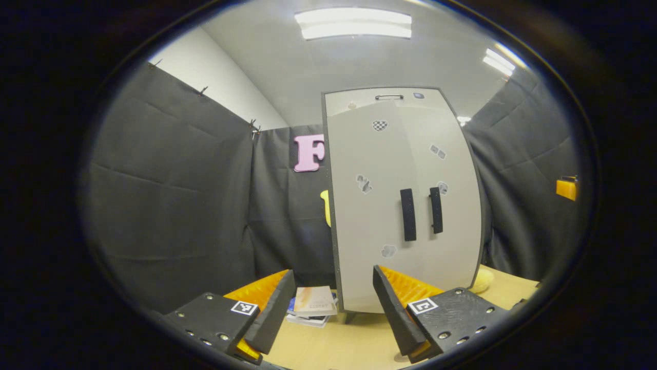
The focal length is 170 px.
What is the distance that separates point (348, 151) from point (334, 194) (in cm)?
16.2

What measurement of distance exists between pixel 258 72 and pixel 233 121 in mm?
1340

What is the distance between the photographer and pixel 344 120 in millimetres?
543

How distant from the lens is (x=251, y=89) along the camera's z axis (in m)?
1.723

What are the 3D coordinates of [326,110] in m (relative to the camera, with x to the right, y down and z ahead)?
(-0.009, -0.359, 0.603)

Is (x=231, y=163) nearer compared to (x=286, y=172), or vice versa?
(x=231, y=163)

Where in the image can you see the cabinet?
[405,205]

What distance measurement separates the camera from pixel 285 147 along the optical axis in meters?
1.224

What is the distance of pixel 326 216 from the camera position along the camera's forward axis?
1026 mm

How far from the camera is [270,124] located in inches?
85.29

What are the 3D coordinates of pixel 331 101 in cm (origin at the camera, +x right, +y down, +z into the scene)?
(1.5, -41.9, 61.0)

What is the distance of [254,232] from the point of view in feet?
3.283

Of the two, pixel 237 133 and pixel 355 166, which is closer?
pixel 355 166

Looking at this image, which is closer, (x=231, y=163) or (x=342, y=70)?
(x=231, y=163)

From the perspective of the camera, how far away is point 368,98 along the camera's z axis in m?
0.566

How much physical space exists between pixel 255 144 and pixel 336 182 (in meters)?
1.019

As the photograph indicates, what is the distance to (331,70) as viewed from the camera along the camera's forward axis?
5.386ft

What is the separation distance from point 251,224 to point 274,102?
7.516ft
